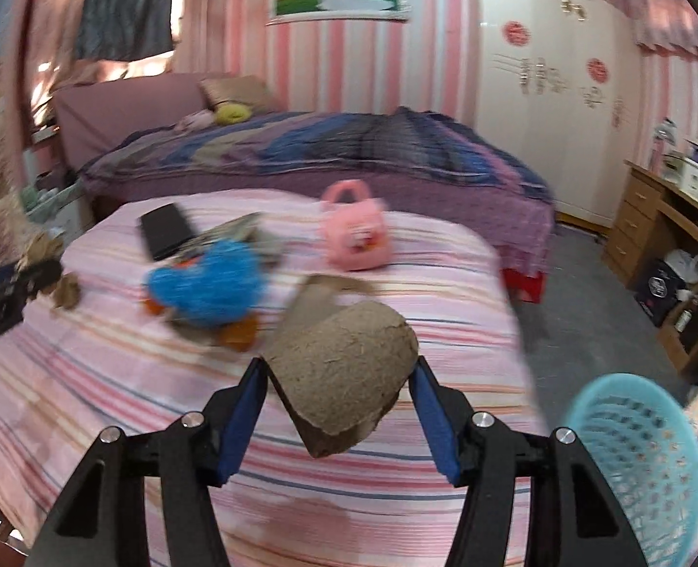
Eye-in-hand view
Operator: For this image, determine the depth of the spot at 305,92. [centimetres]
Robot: 240.8 cm
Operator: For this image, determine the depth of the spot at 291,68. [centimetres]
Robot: 227.5 cm
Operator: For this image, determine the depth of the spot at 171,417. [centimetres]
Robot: 17.9 cm
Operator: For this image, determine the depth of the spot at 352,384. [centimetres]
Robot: 10.8 cm
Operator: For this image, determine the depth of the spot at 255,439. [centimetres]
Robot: 17.7 cm
